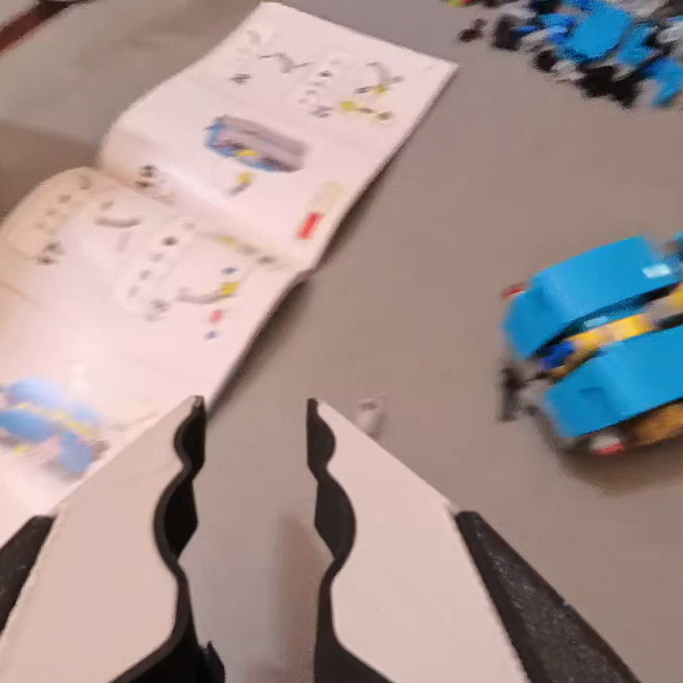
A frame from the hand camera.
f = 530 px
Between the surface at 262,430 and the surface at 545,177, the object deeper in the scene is the surface at 545,177.
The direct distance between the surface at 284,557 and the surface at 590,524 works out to thirteen centimetres.
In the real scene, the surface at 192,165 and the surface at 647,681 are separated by thirty centimetres, point to point.
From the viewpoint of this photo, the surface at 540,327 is twenty-two centimetres away.
